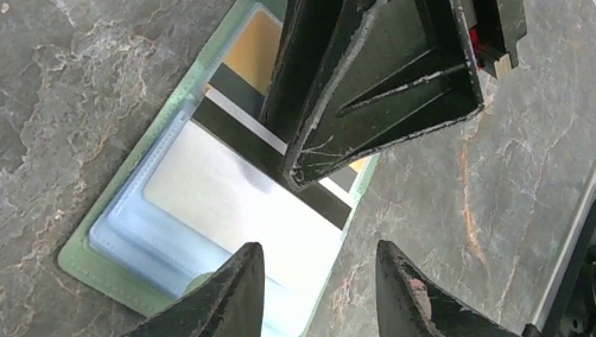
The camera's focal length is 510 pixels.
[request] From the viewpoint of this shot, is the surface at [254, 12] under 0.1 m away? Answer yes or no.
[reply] No.
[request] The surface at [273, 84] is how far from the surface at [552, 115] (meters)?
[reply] The surface at [273, 84] lies at a distance from the surface at [552, 115] of about 0.278 m.
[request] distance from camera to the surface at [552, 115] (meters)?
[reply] The surface at [552, 115] appears at a camera distance of 0.397 m.
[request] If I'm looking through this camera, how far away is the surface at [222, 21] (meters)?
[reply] The z-distance from the camera to the surface at [222, 21] is 0.243 m.
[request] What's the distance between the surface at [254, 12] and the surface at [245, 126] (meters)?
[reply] distance from the surface at [254, 12] to the surface at [245, 126] is roughly 0.065 m
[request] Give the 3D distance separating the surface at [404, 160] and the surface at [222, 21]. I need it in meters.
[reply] Taking depth into account, the surface at [404, 160] and the surface at [222, 21] are 0.124 m apart.
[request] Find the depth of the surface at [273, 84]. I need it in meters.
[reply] The photo places the surface at [273, 84] at a depth of 0.218 m.
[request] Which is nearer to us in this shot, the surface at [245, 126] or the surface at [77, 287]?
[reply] In the depth comparison of the surface at [245, 126] and the surface at [77, 287], the closer one is the surface at [77, 287].
